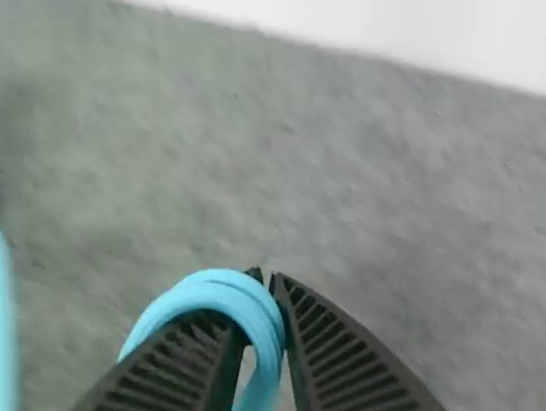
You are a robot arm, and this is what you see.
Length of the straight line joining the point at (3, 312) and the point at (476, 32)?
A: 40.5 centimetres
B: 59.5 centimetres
A

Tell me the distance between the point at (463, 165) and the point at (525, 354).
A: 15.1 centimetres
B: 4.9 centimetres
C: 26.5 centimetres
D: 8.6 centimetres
A

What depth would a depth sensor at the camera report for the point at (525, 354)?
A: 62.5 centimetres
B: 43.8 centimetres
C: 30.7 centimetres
C

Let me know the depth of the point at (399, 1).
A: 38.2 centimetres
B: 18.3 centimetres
A

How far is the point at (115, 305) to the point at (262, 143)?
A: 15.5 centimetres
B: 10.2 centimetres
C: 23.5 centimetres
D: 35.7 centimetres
A

